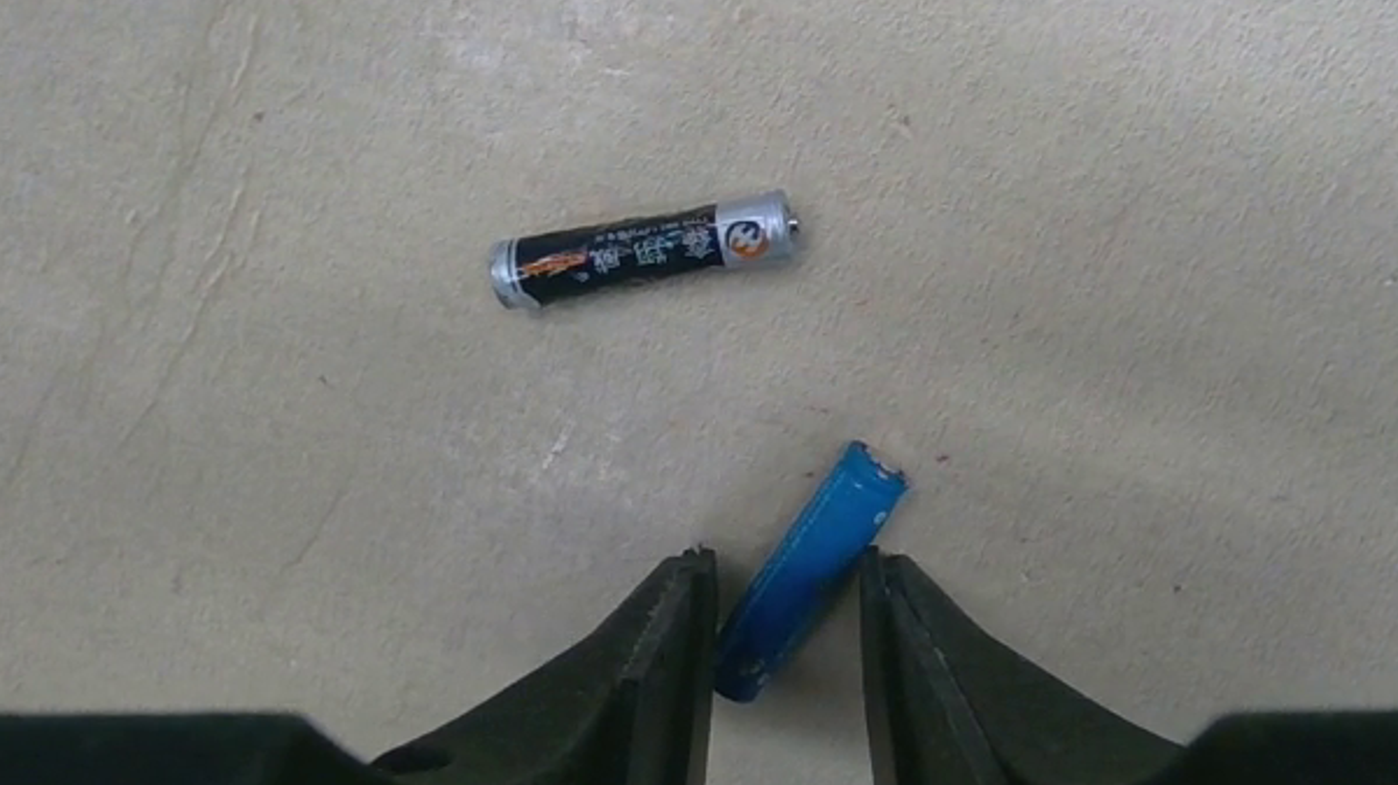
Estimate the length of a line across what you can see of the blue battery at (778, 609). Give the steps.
Physical size ~ 4.2 cm
Opposite edges: (722, 692), (881, 462)
Apparent size = sqrt((881 - 722)**2 + (692 - 462)**2) = 280 px
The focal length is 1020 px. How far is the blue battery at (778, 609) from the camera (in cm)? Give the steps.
Depth = focal length * physical size / apparent size = 1020 * 4.2 / 280 = 15.3 cm
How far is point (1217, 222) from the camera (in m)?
0.139
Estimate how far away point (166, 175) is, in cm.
15.0
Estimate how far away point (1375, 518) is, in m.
0.145
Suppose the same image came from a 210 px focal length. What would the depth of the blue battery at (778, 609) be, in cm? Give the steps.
Depth = focal length * physical size / apparent size = 210 * 4.2 / 280 = 3.1 cm
